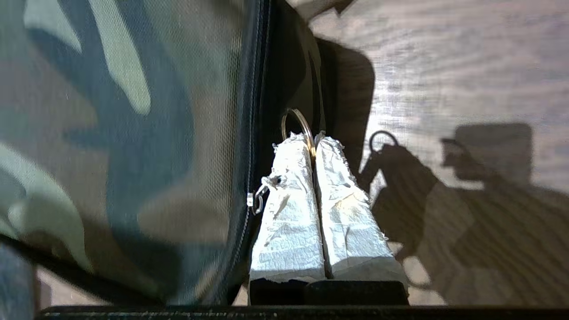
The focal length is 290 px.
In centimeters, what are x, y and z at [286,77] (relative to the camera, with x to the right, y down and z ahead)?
(0.0, -4.3, 14.5)

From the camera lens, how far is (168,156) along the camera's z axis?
5.50 inches

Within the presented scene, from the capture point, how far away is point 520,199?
22.2 cm

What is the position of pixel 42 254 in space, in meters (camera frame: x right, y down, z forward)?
(-0.165, 0.063, 0.193)

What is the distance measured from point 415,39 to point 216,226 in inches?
8.85

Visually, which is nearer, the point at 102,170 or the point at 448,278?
the point at 102,170

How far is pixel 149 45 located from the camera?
0.441 ft

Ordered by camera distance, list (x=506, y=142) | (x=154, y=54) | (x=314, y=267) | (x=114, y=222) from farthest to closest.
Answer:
(x=506, y=142) → (x=114, y=222) → (x=154, y=54) → (x=314, y=267)

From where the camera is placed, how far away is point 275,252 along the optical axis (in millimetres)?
74

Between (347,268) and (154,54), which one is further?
(154,54)

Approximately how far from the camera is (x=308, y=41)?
0.16 m

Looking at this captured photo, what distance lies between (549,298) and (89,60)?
0.35m

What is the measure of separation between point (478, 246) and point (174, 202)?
23.8 centimetres

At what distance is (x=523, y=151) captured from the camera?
0.720ft

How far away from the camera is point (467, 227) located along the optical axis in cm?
23.8

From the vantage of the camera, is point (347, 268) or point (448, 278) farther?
point (448, 278)

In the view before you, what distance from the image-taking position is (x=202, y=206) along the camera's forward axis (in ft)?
0.46

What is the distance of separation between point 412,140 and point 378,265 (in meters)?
0.20

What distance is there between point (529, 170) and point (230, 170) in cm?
22.8

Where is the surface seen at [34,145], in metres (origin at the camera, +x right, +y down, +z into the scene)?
(-0.155, -0.011, 0.175)

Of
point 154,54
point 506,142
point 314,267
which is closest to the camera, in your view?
point 314,267

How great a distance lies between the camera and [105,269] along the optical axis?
17.2cm

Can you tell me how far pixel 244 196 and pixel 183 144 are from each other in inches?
1.49
